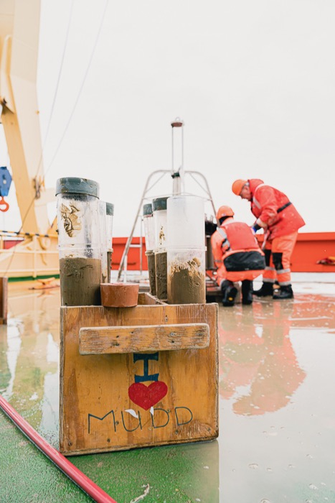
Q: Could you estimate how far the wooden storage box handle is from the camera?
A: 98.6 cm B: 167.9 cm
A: A
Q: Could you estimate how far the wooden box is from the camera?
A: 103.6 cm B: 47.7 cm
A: A
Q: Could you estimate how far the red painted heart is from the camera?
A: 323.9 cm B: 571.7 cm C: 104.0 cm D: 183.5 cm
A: C
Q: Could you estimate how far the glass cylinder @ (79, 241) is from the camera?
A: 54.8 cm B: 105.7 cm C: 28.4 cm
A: B
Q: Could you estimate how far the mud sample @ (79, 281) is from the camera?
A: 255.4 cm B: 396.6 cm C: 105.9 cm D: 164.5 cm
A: C
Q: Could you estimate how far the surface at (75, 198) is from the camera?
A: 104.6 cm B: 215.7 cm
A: A
